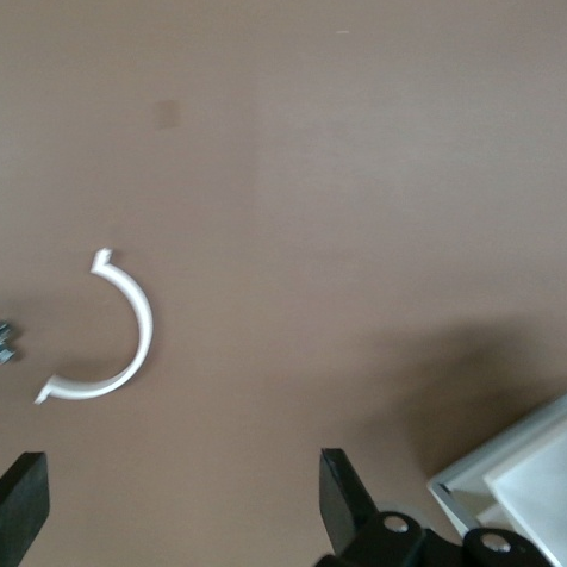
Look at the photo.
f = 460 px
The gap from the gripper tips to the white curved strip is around 42.5 centimeters.
